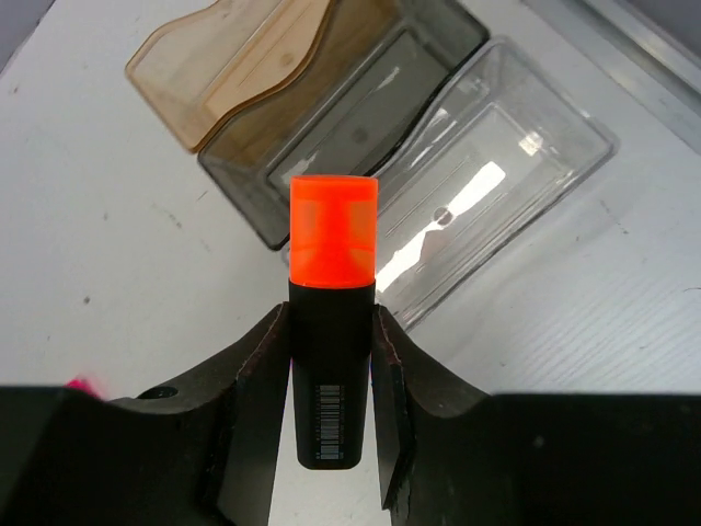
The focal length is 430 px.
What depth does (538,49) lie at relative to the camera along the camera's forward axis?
0.261 metres

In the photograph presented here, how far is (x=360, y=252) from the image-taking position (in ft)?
0.428

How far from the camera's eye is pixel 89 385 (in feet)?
1.196

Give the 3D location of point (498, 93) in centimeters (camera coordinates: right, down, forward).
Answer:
(9.3, -11.0, 26.7)

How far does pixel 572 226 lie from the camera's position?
0.841 ft

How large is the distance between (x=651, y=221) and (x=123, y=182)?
0.381 m

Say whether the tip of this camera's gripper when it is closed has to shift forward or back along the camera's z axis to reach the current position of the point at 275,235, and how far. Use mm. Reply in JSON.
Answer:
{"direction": "forward", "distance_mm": 102}

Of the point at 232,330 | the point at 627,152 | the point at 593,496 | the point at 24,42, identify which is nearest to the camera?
the point at 593,496

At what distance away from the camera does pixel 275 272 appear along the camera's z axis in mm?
314

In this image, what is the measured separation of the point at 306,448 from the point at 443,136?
0.686ft

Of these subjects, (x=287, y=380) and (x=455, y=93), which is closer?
(x=287, y=380)

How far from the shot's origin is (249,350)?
10.2 centimetres

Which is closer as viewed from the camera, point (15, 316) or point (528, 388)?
point (528, 388)

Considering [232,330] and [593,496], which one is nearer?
[593,496]

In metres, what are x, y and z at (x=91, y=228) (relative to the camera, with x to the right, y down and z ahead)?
(-0.221, -0.035, 0.363)

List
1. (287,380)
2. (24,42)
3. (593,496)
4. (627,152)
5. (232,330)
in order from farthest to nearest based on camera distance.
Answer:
1. (24,42)
2. (232,330)
3. (627,152)
4. (287,380)
5. (593,496)

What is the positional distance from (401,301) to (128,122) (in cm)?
26.8

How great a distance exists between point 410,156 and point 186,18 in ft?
0.554

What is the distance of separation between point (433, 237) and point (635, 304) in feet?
0.406

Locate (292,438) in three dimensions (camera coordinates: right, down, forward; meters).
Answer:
(-0.042, 0.123, 0.310)

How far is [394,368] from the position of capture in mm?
90

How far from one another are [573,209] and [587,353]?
86 mm

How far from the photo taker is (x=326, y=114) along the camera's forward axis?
0.984 ft

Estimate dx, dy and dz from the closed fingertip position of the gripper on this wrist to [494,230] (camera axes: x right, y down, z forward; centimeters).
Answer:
(9.7, -4.1, 12.0)

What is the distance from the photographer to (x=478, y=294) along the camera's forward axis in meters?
0.272

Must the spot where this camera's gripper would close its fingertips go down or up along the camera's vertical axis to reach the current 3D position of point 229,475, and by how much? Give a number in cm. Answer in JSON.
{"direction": "down", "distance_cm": 1.6}

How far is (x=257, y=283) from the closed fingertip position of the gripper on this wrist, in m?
0.180
